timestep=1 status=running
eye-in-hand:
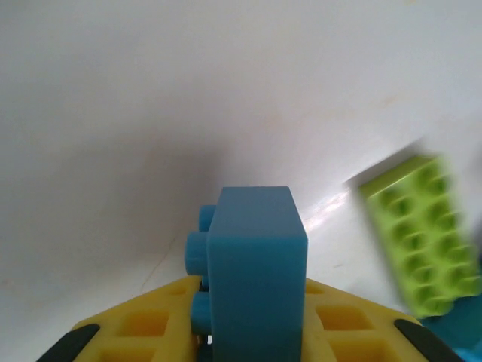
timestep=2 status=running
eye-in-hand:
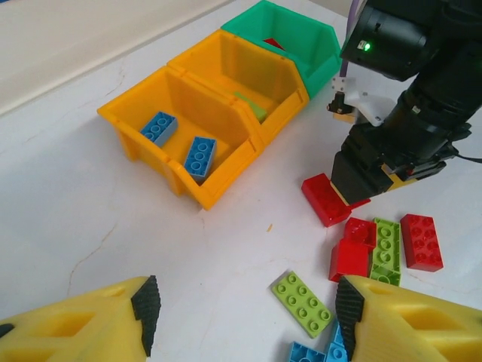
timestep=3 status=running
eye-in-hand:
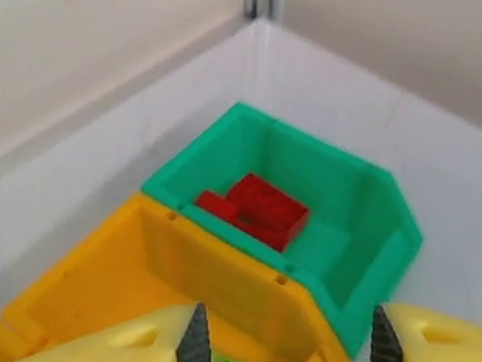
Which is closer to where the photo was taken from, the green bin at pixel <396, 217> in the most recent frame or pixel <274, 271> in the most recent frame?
pixel <274, 271> in the most recent frame
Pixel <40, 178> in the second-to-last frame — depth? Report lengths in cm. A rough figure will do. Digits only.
40
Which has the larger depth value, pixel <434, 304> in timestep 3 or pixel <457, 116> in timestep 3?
pixel <457, 116> in timestep 3
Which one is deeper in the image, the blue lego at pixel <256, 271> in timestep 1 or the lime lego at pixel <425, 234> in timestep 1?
lime lego
